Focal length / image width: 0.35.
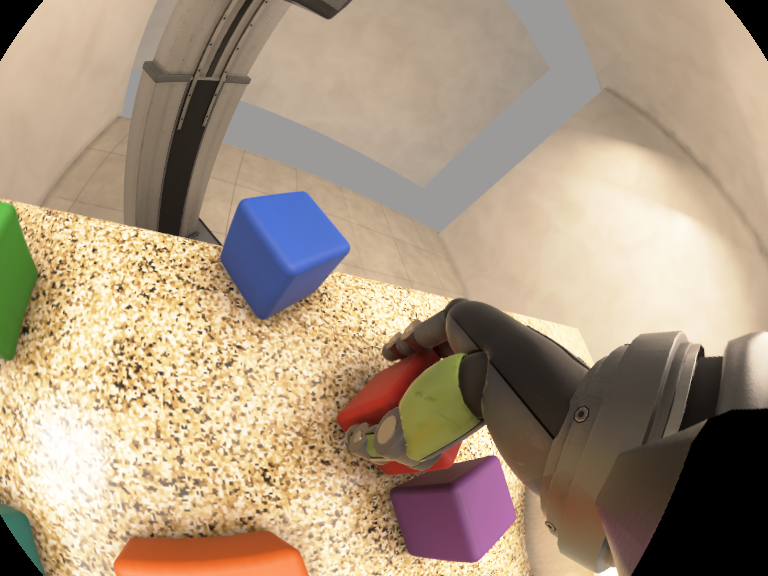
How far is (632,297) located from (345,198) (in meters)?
2.457

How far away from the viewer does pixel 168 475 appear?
7.8 centimetres

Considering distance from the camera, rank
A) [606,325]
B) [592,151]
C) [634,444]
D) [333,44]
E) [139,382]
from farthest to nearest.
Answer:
[333,44] > [592,151] > [606,325] > [139,382] > [634,444]

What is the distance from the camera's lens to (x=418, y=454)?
0.288ft

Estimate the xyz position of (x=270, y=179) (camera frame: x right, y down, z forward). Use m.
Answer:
(-0.792, -0.758, 1.658)

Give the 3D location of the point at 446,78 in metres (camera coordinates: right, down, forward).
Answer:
(0.720, -2.415, 2.383)

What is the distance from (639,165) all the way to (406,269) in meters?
2.295

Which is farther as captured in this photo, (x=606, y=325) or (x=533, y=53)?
(x=533, y=53)

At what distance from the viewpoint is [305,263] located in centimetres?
14.1

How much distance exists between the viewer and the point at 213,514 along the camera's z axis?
0.080 meters

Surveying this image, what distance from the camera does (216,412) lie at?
116 millimetres

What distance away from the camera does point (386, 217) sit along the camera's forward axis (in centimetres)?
243.4

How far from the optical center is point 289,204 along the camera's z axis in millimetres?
158

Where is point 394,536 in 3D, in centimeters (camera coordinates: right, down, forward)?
(0.7, 16.9, 12.7)

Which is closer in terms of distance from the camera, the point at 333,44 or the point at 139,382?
the point at 139,382

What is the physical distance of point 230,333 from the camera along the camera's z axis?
0.148m

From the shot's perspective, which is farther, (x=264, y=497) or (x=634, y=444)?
(x=264, y=497)

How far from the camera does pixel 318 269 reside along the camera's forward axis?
0.519ft

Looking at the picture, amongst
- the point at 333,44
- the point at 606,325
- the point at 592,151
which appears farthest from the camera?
the point at 333,44

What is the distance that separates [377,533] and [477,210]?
2.877 meters

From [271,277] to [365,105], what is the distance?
10.298 feet

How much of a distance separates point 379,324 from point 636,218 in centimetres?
239.3

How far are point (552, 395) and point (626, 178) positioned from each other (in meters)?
2.617
